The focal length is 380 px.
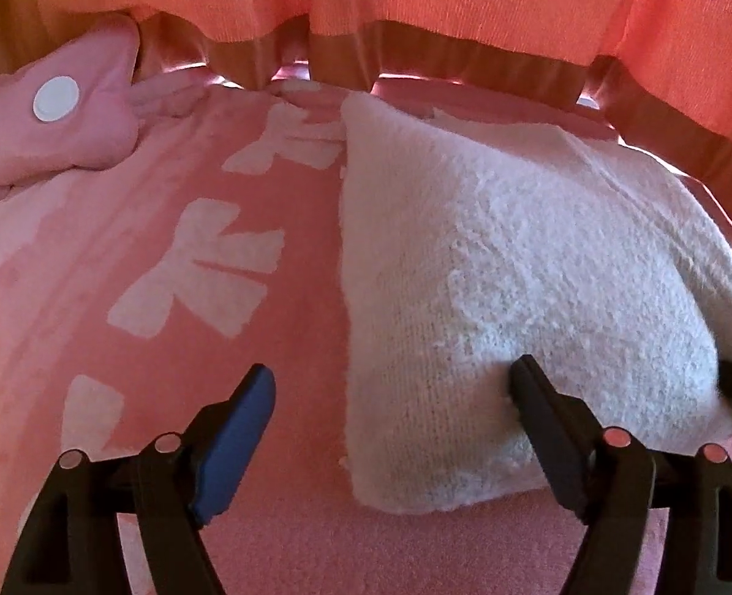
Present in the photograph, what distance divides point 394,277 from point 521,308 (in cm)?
4.7

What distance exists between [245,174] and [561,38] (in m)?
0.32

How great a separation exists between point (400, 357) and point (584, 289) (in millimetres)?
77

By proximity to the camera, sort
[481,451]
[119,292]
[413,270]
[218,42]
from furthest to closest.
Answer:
[218,42], [119,292], [413,270], [481,451]

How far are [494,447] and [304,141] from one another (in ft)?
0.88

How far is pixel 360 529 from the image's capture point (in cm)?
13.2

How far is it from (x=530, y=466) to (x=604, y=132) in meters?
0.40

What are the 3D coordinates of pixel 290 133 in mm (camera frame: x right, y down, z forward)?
(-66, -138, 296)

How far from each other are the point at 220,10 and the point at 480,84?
27.1cm

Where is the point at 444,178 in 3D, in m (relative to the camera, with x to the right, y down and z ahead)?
(0.033, -0.051, 0.152)

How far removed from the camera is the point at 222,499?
0.07 meters

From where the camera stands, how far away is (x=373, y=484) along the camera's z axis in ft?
0.37

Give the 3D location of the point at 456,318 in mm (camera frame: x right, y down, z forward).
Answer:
(29, 7, 119)

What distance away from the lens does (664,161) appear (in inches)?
12.50

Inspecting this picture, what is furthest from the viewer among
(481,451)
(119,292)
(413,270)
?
(119,292)

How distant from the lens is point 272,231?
0.746 ft

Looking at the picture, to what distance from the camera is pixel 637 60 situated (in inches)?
10.16

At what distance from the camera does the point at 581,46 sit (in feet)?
0.86

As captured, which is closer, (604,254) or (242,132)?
(604,254)

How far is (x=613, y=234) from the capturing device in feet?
0.49

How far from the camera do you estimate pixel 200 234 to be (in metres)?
0.22

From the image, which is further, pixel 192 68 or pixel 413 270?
pixel 192 68

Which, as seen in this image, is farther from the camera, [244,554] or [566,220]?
[566,220]
